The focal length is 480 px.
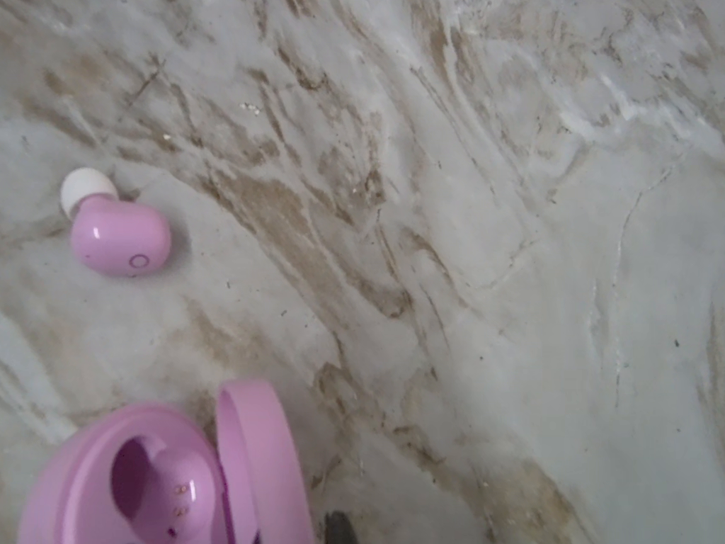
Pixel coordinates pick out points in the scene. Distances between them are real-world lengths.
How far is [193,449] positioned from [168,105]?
86 mm

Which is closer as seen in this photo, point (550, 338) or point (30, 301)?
point (30, 301)

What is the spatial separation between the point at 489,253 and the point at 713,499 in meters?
0.137

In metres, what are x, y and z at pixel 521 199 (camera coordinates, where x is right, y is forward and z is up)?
(0.061, 0.195, 0.027)

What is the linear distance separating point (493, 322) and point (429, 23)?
0.111 metres

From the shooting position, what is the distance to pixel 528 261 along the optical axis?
0.189m

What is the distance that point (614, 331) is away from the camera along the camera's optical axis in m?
0.205

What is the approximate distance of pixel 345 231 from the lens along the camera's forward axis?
14.8 centimetres

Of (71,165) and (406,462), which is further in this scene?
(406,462)

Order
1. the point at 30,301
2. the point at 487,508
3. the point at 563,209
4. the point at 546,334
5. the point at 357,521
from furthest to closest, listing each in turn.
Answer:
the point at 563,209 > the point at 546,334 > the point at 487,508 > the point at 357,521 > the point at 30,301

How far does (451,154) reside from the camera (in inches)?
7.12

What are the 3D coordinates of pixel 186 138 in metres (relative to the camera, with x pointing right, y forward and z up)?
(-0.049, 0.127, 0.035)

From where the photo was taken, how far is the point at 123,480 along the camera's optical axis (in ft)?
0.298

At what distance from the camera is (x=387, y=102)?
17.0cm

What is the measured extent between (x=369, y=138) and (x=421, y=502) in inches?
4.20

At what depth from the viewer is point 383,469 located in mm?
136

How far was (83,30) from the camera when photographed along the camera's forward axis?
118 millimetres

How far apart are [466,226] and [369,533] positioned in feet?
0.326

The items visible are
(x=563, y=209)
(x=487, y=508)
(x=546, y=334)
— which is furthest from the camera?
(x=563, y=209)

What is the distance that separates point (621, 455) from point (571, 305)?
0.054 meters

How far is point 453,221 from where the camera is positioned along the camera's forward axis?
0.173 meters

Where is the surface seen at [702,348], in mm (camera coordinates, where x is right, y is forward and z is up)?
(151, 236, -32)

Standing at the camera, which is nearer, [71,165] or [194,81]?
[71,165]
